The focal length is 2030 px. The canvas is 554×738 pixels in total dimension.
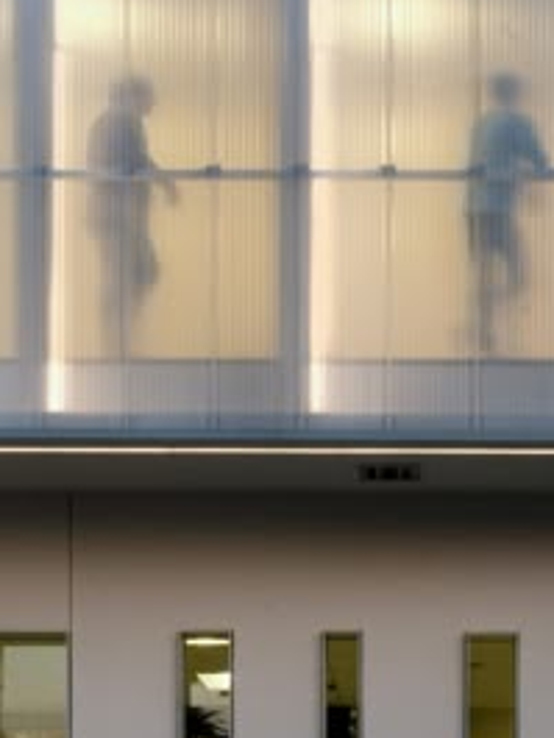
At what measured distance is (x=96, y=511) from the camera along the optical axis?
15.6 meters

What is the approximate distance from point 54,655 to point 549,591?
3.82 m

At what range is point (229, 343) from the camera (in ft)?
43.0

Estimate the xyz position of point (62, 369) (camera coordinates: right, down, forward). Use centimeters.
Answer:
(-138, 0, 1314)

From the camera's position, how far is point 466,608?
50.3ft

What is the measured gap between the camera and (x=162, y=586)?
15507mm

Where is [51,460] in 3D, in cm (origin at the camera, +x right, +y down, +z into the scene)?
(-153, 62, 1385)

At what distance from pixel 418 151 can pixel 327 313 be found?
1200 mm

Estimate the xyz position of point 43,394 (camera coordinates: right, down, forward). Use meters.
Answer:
(-1.51, 0.16, 13.14)

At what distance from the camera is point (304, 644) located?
15380 mm

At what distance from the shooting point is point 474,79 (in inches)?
511

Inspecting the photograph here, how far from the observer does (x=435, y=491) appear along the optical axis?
15137mm

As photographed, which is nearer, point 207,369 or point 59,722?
point 207,369

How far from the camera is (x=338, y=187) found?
13.1m

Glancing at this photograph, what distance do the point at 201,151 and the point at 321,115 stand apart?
81cm

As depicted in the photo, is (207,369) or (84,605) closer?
(207,369)

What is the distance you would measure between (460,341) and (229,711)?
4002 mm

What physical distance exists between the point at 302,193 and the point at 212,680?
14.1ft

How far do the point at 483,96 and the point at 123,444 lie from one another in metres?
3.23

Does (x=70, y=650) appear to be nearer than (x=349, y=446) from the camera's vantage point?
No

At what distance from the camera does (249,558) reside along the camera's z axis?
15.4 metres
